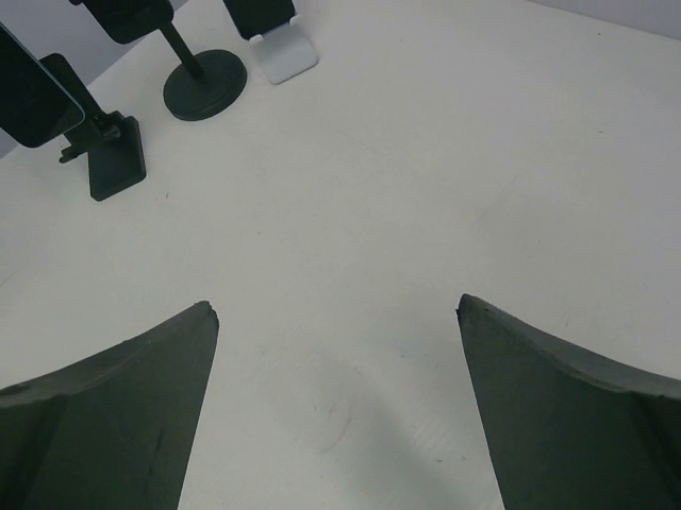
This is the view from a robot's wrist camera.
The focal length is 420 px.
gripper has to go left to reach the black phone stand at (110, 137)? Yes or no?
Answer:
Yes.
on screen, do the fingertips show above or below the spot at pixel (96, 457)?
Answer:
Above.
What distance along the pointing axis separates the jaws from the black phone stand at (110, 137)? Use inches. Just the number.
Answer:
12.7
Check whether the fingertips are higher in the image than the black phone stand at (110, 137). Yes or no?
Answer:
No.
